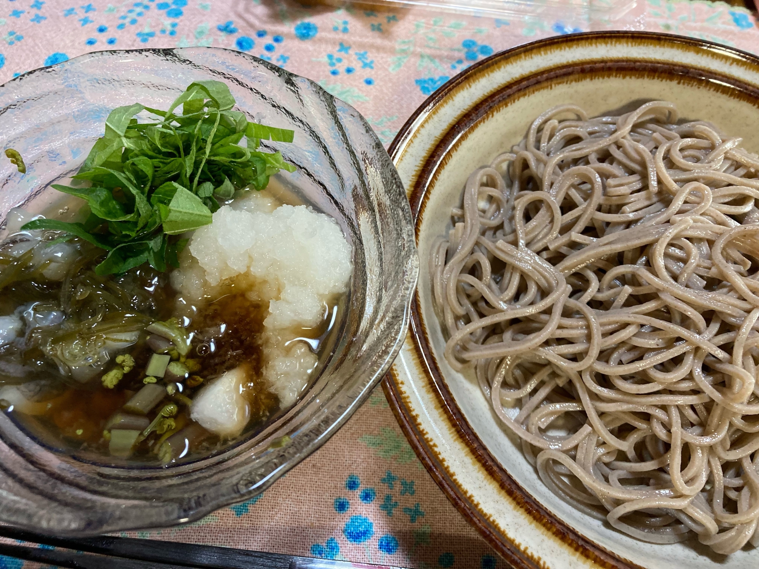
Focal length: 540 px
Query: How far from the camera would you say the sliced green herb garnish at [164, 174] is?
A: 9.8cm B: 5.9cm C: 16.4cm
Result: C
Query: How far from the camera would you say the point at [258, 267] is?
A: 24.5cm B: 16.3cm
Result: B
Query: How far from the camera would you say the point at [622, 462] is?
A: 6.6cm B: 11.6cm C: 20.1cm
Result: C
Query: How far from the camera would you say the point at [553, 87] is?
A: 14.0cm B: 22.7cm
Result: B
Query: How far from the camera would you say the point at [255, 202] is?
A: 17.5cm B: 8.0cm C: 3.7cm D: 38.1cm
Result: A
